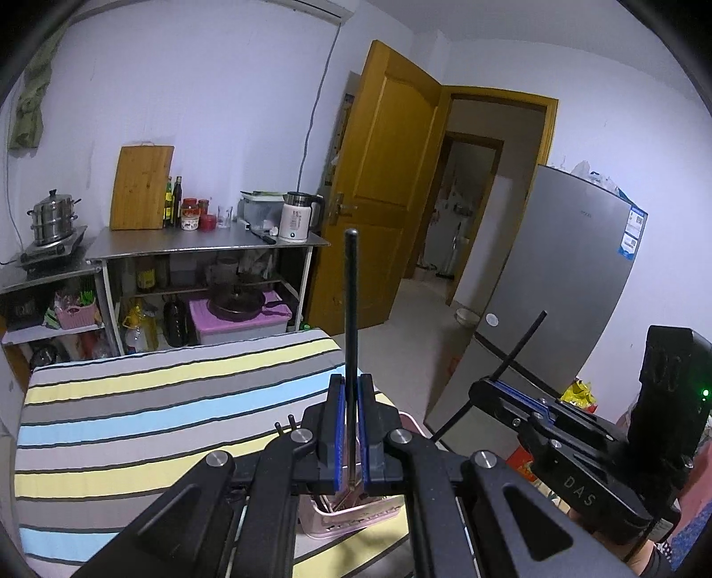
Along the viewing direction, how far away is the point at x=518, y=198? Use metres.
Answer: 2.204 metres.
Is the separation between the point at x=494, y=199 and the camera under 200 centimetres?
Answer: No.
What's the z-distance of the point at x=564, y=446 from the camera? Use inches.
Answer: 3.6 inches.
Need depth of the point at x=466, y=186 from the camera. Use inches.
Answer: 129.0 inches.
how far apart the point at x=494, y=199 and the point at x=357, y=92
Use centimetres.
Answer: 196.3 centimetres.
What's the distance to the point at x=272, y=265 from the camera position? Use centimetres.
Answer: 162.4 centimetres.
